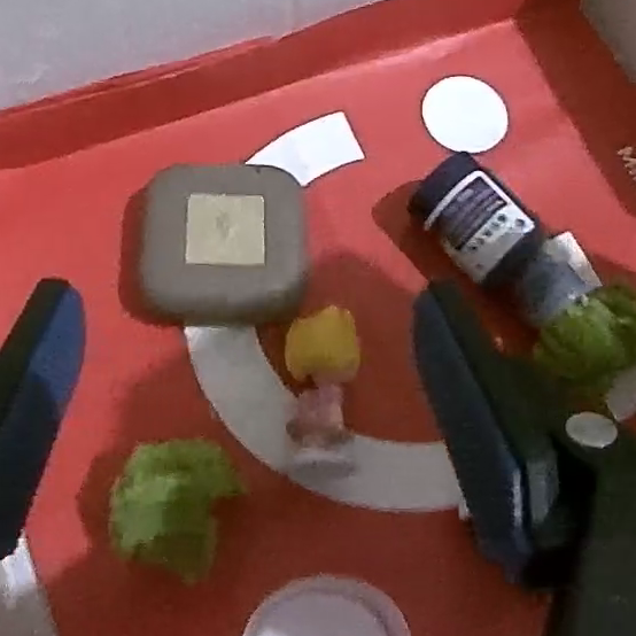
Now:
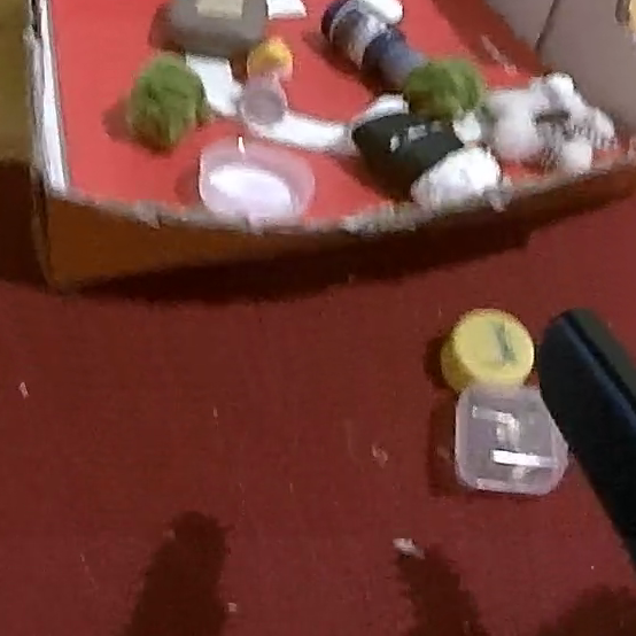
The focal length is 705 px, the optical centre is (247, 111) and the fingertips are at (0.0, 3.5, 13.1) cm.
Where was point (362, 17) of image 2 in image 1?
[479, 217]
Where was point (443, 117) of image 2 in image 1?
[594, 400]
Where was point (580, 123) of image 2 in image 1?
out of view
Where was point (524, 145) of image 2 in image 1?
out of view
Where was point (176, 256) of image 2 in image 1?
out of view
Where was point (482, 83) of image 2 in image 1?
out of view
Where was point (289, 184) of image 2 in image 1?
[376, 621]
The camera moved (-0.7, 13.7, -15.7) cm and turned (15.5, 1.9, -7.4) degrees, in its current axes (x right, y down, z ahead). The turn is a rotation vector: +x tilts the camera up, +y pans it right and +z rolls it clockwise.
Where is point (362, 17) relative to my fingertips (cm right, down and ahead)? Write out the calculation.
In image 1: (479, 217)
Lens distortion: small
Without the rotation = (479, 217) rotated by (-15.5, -1.9, 7.4) degrees = (443, 454)
Disparity in y = 454 - 17 = 437 px
Pixels from centre = 454 - 111 = 343 px
Depth = (focal length · move down - pixels from centre · move ahead) / disparity = (705 · 13.7 - 343 · (-15.7)) / 437 = (9658.5 - (-5385.1)) / 437 = 15043.6 / 437 = 34.4 cm
Right of the camera = (x - centre x) · depth / focal length = (362 - 247) · 34.4 / 705 = 5.6 cm
Down from the camera = (y - centre y) · depth / focal length = (17 - 111) · 34.4 / 705 = -4.6 cm
From the fingertips = (right, down, depth) - fingertips = (5.6, -4.6, 34.4) - (0.0, 3.5, 13.1) = (5.6, -8.1, 21.3) cm
Between the fingers? no
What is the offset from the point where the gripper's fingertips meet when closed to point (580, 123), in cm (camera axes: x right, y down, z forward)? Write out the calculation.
In image 1: out of view, so can't triangulate
Depth by eye ≈ 28.9 cm
Right of the camera ≈ 14.8 cm
Down from the camera ≈ 0.5 cm
From the fingertips = (right, down, depth) - fingertips = (14.8, 0.5, 28.9) - (0.0, 3.5, 13.1) = (14.8, -3.0, 15.8) cm
Between the fingers? no
